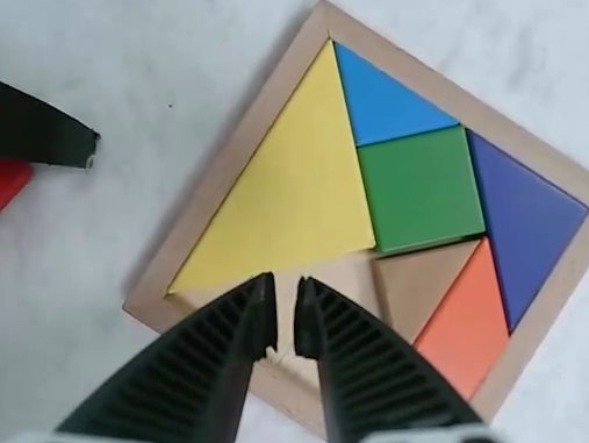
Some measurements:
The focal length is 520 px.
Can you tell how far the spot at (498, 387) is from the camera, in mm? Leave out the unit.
171
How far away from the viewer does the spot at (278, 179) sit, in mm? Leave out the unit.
168
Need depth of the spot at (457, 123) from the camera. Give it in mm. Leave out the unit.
168
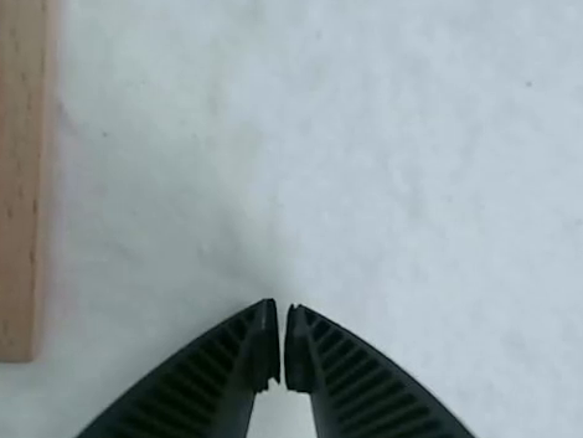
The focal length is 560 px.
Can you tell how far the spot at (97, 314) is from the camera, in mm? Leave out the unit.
127
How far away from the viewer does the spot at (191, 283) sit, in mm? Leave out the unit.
127
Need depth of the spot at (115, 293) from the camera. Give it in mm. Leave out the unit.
126
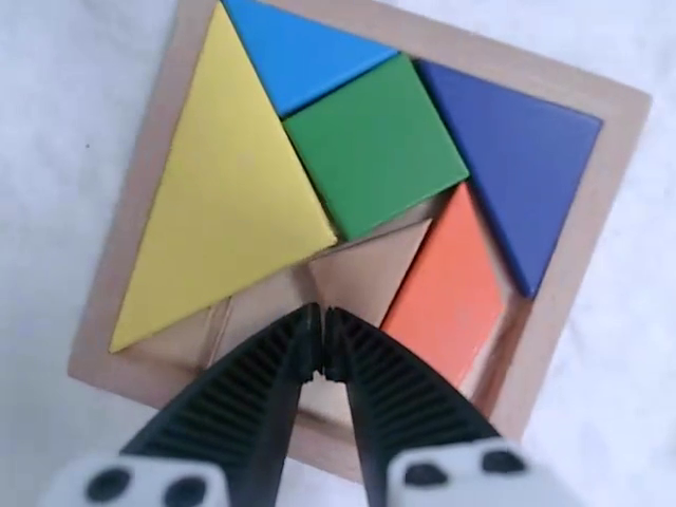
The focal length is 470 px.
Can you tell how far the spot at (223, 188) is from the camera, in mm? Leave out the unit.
124
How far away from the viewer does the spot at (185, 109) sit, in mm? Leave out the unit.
125
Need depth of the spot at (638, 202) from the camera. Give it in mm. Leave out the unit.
130
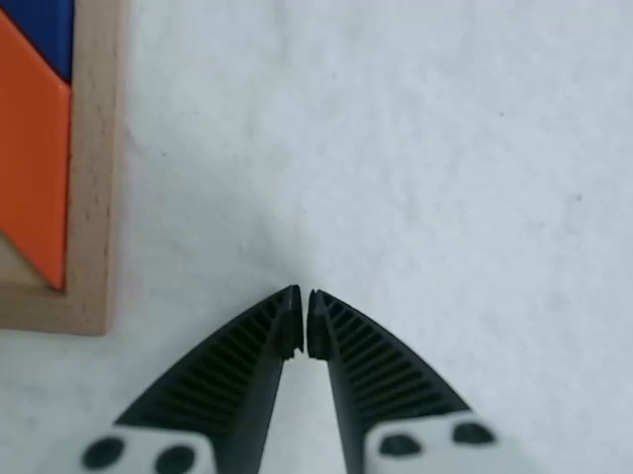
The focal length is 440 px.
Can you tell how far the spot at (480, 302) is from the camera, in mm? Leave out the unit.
136
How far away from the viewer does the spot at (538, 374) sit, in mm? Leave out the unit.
142
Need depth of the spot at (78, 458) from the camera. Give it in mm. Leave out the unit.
74
